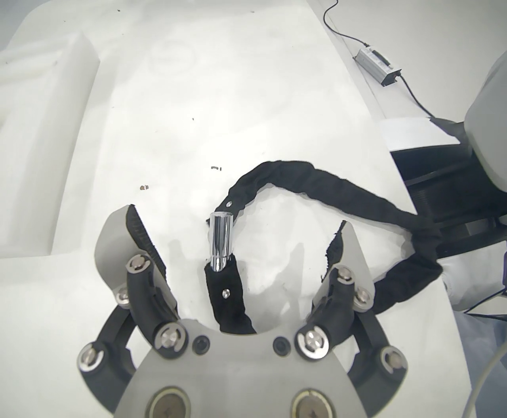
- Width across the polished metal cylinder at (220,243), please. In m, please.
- Close to 0.018 m.
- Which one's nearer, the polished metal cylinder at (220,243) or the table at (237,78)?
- Closer: the polished metal cylinder
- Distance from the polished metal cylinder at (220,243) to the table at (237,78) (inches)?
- That's roughly 9.2 in.
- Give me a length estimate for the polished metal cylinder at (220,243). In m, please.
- 0.049 m or so.
